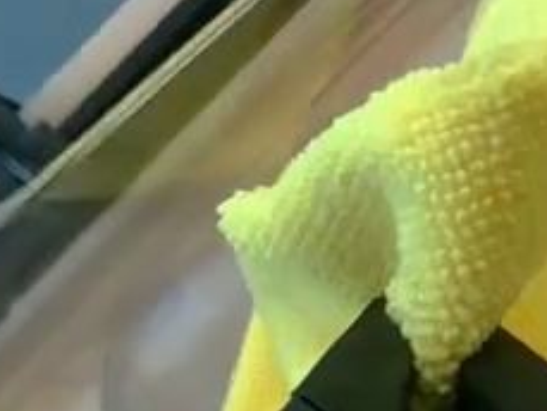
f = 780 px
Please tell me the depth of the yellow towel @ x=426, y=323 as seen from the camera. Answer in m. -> 0.091 meters
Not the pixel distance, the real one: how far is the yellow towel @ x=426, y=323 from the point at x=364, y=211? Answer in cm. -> 1.8 centimeters
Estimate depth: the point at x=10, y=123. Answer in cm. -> 23.8 centimeters
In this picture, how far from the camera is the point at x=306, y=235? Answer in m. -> 0.111 meters
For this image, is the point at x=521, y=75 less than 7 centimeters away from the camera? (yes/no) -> No
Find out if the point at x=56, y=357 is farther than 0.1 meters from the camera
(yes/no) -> Yes
